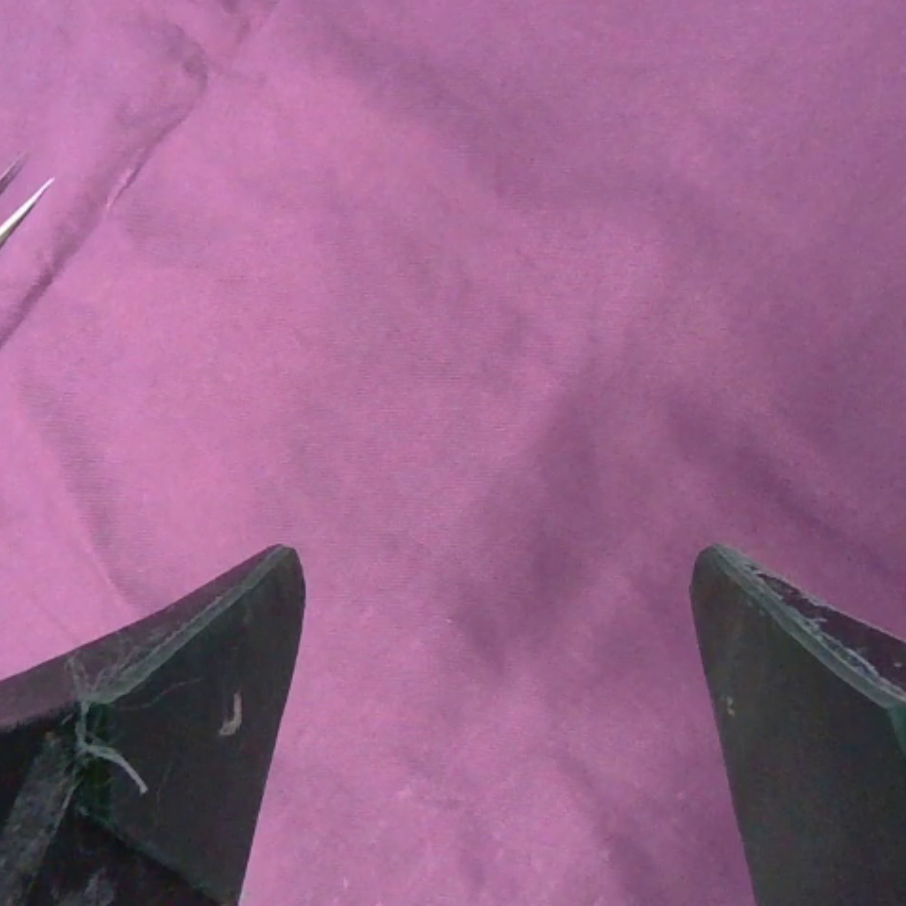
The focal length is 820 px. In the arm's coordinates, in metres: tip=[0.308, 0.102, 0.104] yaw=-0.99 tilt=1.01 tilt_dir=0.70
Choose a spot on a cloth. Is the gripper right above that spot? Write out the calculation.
Cloth: at (506, 297)
Where the gripper would land: (564, 562)
Error right in the picture: about -0.016 m
Error up in the picture: about 0.083 m
Picture right, in the arm's axes = (cos(yaw), sin(yaw)) = (cos(-0.99), sin(-0.99)) = (0.549, -0.836)
Picture up, in the arm's axes = (-sin(yaw), cos(yaw)) = (0.836, 0.549)
Move = error right * picture right + error up * picture up = -0.016 * (0.549, -0.836) + 0.083 * (0.836, 0.549) = (0.061, 0.059) m
Goal = tip + move = (0.308, 0.102) + (0.061, 0.059) = (0.369, 0.161) m
Length of the move = sqrt(0.061^2 + 0.059^2) = 0.085 m
Lined up (within 0.02 m)? 0.085 >= 0.02, so no
